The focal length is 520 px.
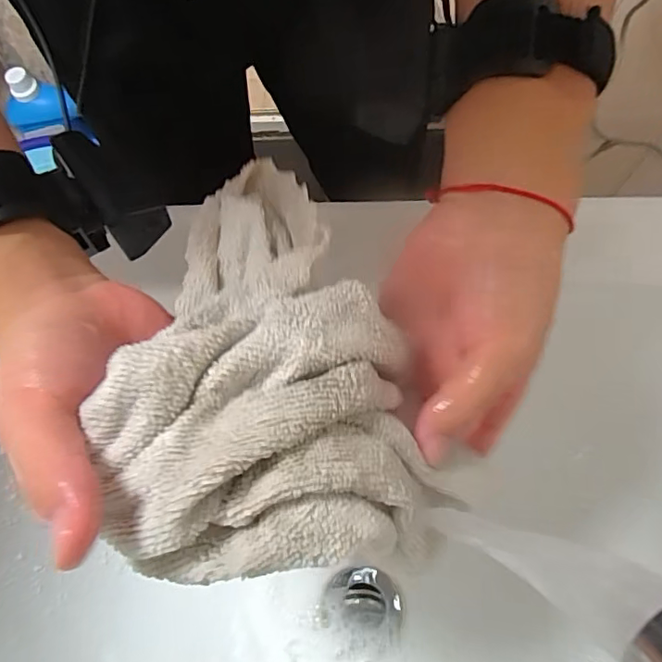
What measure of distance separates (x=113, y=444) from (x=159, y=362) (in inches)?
1.25

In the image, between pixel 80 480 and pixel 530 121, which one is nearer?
pixel 80 480

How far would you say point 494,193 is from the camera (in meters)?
0.235

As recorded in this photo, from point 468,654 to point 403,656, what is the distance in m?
0.047

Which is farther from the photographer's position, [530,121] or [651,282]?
[651,282]

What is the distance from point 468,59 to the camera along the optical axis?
0.794 feet

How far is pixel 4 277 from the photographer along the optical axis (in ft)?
0.667

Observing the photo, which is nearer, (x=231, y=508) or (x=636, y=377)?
(x=231, y=508)

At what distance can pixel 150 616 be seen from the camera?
0.367m

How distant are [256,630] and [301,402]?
295 millimetres

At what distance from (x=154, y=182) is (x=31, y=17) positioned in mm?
170

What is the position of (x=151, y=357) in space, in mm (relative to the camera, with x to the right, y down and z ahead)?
(-62, 9, 174)

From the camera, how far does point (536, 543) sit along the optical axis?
0.399 metres

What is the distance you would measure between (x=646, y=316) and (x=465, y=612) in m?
0.257

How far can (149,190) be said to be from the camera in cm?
45.5

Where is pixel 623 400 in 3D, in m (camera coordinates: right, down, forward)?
(0.217, 0.052, 0.402)

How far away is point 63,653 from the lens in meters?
0.328

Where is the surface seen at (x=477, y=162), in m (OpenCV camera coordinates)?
(0.066, -0.076, 0.241)

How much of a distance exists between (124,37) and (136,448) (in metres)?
0.379

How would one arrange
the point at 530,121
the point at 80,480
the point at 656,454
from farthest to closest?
the point at 656,454 > the point at 530,121 > the point at 80,480

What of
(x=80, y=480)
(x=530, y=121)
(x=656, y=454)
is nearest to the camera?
(x=80, y=480)

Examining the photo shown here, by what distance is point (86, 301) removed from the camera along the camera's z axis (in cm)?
21.3

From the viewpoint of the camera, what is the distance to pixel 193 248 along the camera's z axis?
0.252 meters
